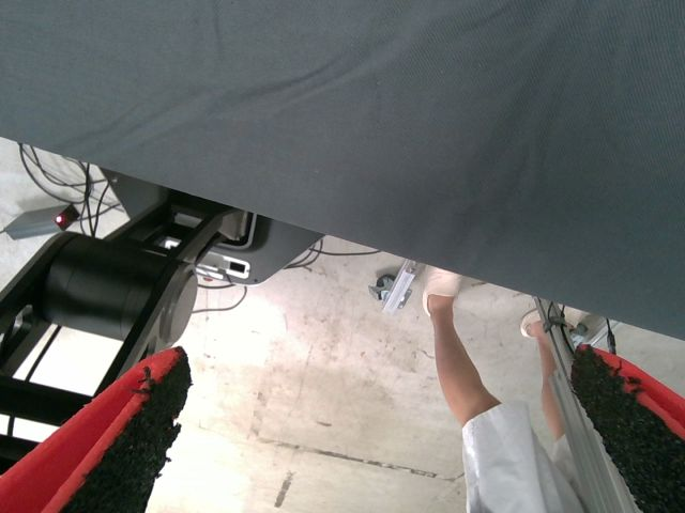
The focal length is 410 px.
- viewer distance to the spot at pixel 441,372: 1039 mm
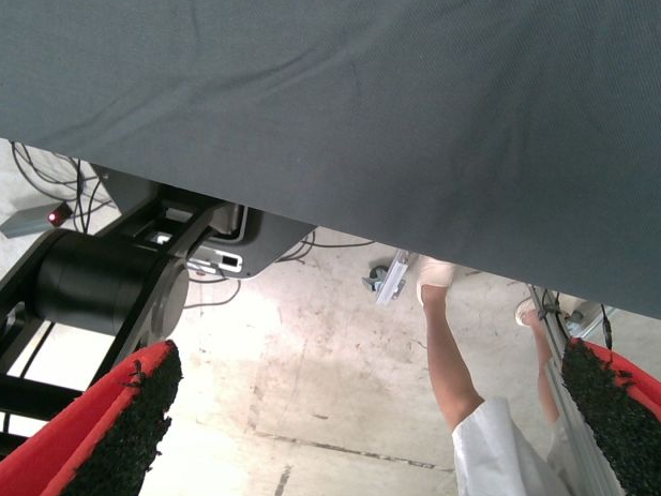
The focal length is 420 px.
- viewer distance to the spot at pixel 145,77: 203 mm
